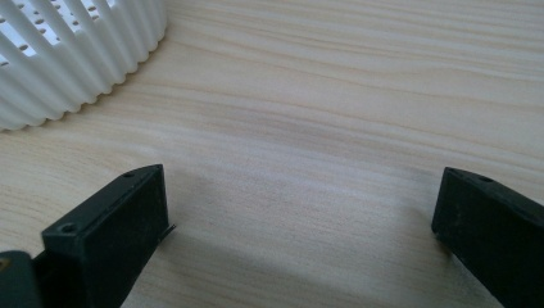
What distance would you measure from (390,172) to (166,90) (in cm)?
14.3

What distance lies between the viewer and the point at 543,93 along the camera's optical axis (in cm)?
16.6

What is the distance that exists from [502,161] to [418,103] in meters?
0.052

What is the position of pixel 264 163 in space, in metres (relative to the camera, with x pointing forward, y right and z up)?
(0.152, -0.004, -0.005)

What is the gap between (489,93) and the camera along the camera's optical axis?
0.550ft

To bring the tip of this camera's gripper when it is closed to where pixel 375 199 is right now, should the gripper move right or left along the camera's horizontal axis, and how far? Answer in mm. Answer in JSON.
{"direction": "right", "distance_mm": 44}

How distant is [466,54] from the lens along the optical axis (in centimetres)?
18.3

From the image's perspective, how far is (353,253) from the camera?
0.425 ft

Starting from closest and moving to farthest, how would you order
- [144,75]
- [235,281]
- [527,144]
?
[235,281] < [527,144] < [144,75]

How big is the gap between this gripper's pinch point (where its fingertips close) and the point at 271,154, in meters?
0.044

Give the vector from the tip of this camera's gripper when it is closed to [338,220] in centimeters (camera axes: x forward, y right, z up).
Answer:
(2.4, 2.4, -2.6)

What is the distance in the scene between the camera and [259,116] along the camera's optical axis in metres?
0.166

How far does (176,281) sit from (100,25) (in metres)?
0.135

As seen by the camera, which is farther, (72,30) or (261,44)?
(261,44)

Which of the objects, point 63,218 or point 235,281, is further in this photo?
point 235,281

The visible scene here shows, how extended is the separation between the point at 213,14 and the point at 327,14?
0.085 m

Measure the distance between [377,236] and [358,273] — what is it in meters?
0.020

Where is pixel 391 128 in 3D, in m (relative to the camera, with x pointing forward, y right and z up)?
(0.159, 0.069, 0.014)

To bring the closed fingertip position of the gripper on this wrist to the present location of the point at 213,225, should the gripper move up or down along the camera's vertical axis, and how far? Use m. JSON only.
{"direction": "down", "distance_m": 0.029}

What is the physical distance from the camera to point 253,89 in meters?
0.176

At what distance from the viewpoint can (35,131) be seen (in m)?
0.169

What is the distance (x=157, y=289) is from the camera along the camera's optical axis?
12.6 centimetres

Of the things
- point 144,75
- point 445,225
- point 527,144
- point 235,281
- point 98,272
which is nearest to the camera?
point 98,272

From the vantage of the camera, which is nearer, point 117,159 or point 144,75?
point 117,159

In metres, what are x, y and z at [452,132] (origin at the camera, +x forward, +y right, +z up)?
(0.156, 0.102, 0.012)

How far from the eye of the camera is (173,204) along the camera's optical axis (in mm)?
144

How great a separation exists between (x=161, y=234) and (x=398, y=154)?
0.406 ft
